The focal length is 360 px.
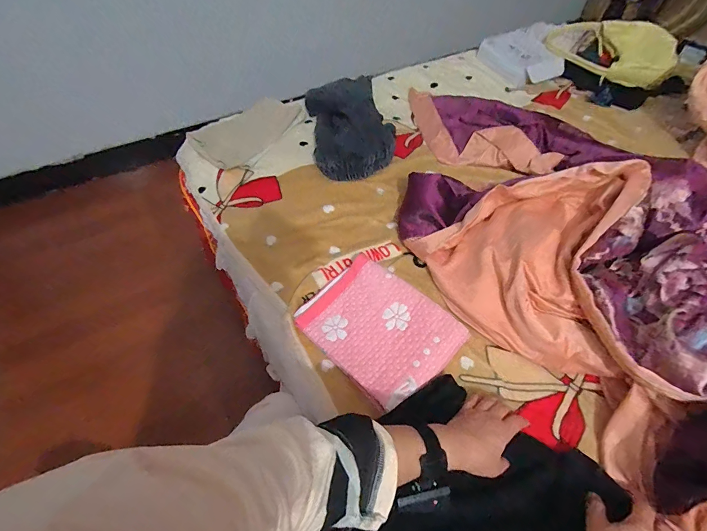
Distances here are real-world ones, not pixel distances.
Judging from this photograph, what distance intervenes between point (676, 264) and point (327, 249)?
562 mm

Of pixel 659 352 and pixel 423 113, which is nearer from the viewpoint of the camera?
pixel 659 352

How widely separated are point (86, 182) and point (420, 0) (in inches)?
81.90

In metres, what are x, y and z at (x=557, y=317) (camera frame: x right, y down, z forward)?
(0.334, 0.087, 0.599)

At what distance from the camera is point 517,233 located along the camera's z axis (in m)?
0.62

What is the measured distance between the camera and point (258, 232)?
779mm

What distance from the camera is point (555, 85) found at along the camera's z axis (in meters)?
1.18

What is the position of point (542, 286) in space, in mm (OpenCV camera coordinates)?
(307, 36, 597)

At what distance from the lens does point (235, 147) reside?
91.0 cm

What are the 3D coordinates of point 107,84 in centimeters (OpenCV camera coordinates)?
(-83.5, -61.3, 120.8)

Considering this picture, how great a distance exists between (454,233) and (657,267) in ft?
0.99

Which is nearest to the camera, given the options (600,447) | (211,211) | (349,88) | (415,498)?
(415,498)

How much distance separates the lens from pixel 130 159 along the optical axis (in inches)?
65.44

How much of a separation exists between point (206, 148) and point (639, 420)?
101.3 cm

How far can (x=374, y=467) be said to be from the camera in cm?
36.6

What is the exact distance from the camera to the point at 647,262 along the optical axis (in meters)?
0.56

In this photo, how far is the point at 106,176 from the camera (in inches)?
64.47

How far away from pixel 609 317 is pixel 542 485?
0.25 metres

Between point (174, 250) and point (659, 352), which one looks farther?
point (174, 250)

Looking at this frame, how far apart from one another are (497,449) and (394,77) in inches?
43.14

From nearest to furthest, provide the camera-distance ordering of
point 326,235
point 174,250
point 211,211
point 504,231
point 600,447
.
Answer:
point 600,447
point 504,231
point 326,235
point 211,211
point 174,250

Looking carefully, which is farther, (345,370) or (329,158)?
(329,158)

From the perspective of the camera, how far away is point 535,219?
64.5 centimetres
